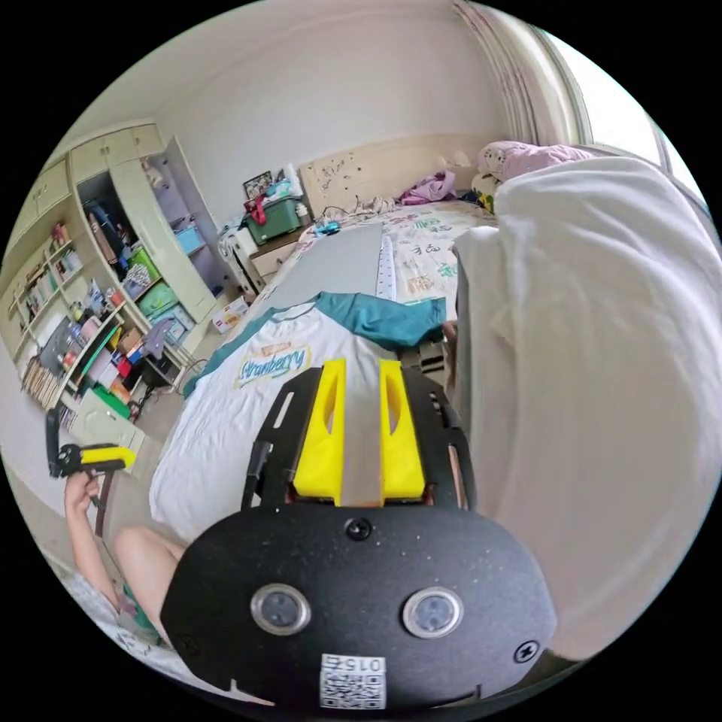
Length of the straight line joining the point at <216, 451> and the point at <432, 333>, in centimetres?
58.1 centimetres or so.
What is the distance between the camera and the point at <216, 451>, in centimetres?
Approximately 41.3 centimetres.
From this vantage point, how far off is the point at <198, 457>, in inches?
16.3 inches.
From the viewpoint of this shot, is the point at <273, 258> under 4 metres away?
Yes
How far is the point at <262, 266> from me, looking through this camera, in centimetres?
Estimated at 200.7 centimetres.
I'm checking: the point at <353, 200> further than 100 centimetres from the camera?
Yes
